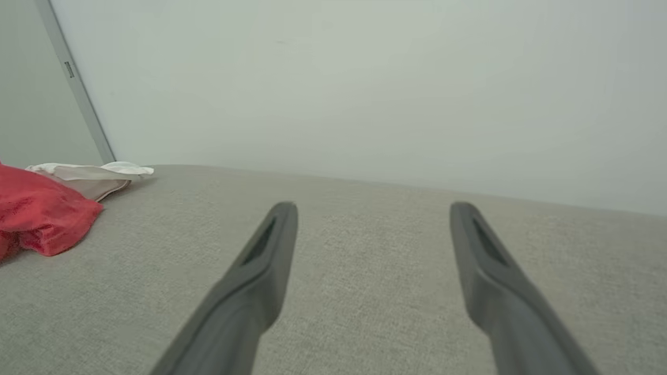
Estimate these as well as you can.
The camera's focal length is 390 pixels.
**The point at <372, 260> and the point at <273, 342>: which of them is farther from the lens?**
the point at <372, 260>

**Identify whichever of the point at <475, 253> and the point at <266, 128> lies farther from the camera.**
the point at <266, 128>

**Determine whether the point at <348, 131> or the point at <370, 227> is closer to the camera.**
the point at <370, 227>

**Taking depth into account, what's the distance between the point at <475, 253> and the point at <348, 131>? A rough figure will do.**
around 61 cm

